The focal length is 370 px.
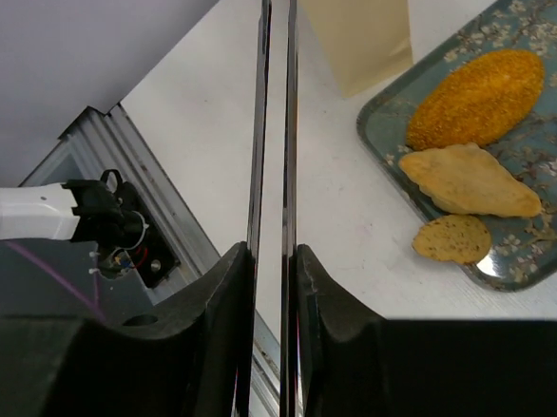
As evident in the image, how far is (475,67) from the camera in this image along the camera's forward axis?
438 millimetres

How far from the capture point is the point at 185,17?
0.741 m

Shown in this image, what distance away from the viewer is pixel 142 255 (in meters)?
0.627

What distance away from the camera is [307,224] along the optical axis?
1.751 ft

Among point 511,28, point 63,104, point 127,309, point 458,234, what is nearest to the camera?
point 458,234

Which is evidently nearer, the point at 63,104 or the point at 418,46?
the point at 418,46

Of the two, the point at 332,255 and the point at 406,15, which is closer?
the point at 406,15

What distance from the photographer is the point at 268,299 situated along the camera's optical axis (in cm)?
53.1

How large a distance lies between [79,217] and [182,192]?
0.173m

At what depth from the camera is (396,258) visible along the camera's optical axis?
47.5 centimetres

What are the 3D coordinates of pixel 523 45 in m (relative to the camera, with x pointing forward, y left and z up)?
(0.469, -0.317, 0.212)

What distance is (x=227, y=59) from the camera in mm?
666

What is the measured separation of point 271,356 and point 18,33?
63.8 centimetres

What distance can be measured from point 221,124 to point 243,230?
0.629 feet

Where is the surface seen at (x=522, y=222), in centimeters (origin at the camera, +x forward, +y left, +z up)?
(42.5, -28.6, -1.7)

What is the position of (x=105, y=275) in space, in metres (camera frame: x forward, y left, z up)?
(0.649, 0.299, -0.117)

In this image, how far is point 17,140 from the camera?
0.729m

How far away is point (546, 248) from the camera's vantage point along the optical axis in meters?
0.410

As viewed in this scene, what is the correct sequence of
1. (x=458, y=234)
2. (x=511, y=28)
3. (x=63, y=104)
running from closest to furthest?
(x=458, y=234), (x=511, y=28), (x=63, y=104)

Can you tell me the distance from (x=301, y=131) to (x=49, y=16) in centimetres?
45.2

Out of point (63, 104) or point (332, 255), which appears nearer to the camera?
point (332, 255)

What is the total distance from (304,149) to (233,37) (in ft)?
0.899

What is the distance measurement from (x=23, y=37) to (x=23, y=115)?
15.1 centimetres
